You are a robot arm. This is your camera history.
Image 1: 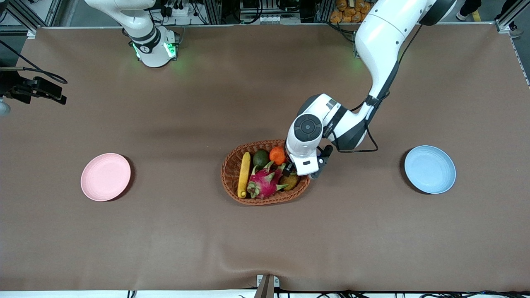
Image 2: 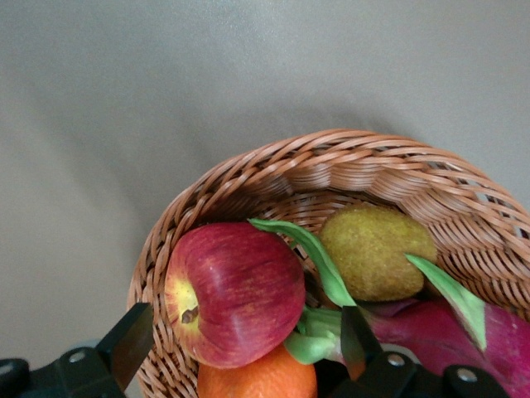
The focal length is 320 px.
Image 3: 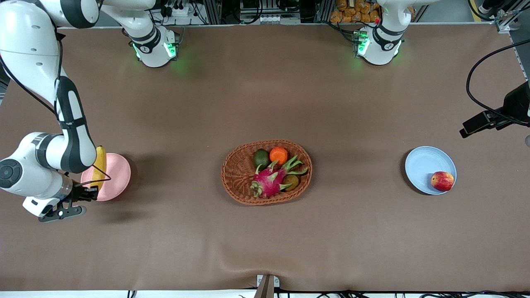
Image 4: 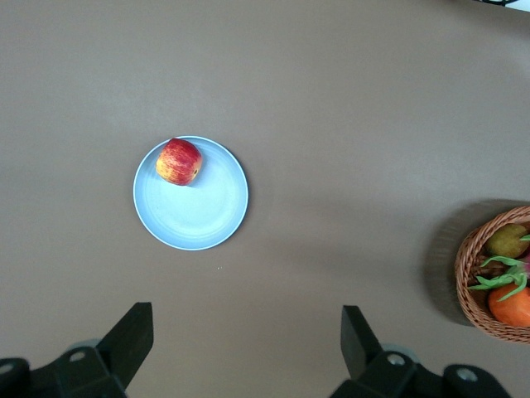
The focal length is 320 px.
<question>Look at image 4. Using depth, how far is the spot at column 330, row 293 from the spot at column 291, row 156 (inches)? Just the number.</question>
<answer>10.6</answer>
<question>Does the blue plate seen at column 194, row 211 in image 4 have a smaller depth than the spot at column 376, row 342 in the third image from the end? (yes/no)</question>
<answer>no</answer>
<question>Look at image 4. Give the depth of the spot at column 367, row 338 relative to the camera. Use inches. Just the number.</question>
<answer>4.7</answer>
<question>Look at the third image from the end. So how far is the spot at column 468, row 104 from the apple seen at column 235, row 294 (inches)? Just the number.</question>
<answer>7.6</answer>
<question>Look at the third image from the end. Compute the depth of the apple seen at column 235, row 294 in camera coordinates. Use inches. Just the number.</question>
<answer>5.4</answer>
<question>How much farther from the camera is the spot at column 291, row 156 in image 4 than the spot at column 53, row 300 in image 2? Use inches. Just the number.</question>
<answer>12.5</answer>
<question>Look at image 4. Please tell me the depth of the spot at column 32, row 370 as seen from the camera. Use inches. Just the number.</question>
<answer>4.1</answer>
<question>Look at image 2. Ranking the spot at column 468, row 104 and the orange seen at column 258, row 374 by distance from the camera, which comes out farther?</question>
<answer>spot at column 468, row 104</answer>
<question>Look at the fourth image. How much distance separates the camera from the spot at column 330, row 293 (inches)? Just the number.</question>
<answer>24.0</answer>
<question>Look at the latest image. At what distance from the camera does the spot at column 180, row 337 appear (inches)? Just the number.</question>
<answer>24.5</answer>
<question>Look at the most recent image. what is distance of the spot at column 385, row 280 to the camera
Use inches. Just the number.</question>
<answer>23.9</answer>
